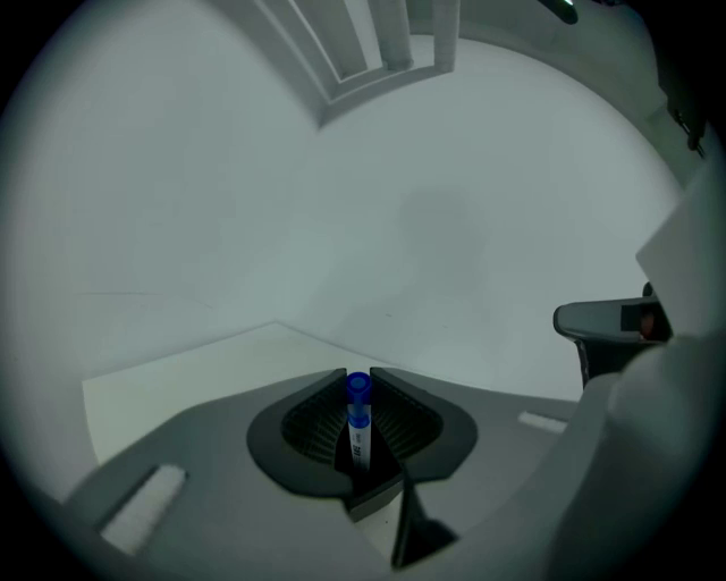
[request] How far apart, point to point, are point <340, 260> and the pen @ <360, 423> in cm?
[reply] roughly 49.7 cm
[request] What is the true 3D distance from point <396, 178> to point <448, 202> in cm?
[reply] roughly 18.4 cm
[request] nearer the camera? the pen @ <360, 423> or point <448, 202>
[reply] the pen @ <360, 423>
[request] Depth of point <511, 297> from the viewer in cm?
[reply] roughly 42.0 cm
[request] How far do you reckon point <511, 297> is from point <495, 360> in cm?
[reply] roughly 20.1 cm
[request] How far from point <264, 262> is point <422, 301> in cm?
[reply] roughly 52.7 cm
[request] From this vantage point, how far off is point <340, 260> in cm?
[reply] roughly 55.7 cm
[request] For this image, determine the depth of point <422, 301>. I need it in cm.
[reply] roughly 49.4 cm
